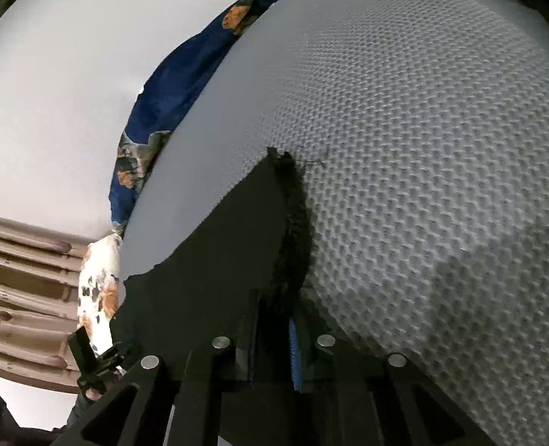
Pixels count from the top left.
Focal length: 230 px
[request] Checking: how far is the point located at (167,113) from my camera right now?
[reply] 420 millimeters.
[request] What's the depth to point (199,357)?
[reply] 67 millimeters.
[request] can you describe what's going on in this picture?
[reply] a dark gripper with visible screws is reaching in from the bottom, over a piece of black cloth lying on a grey textured surface. a blue patterned fabric runs along the far edge, and there's something white with an orangey print and some brownish slats or folds off to the left.
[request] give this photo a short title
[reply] gripper over black cloth
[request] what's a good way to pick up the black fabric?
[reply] pinch a loose fold and lift gently
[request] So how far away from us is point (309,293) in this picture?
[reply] 108 millimeters.
